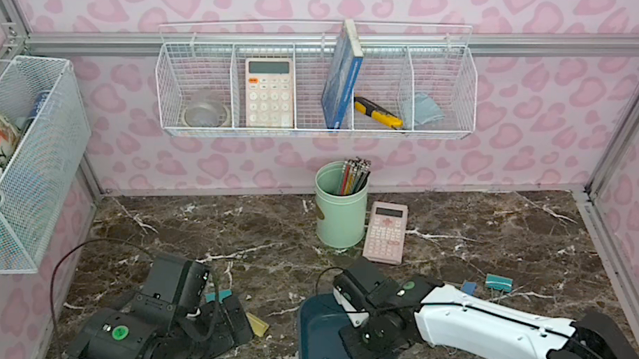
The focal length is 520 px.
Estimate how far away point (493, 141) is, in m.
1.178
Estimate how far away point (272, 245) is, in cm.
113.9
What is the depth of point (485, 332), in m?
0.571
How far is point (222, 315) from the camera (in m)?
0.670
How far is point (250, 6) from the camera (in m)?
0.939
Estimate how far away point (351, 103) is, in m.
0.913
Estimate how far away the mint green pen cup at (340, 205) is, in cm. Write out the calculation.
Opposite edges: (313, 205), (366, 205)
True size ≈ 10.6 cm
Size in pixels = 366 - 313 = 53 px
Depth = focal length * true size / size in pixels = 520 * 10.6 / 53 = 104.0 cm
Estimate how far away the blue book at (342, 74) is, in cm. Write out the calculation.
Opposite edges: (331, 128), (354, 19)
True size ≈ 18.9 cm
Size in pixels = sqrt((354 - 331)^2 + (128 - 19)^2) = 111 px
Depth = focal length * true size / size in pixels = 520 * 18.9 / 111 = 88.5 cm
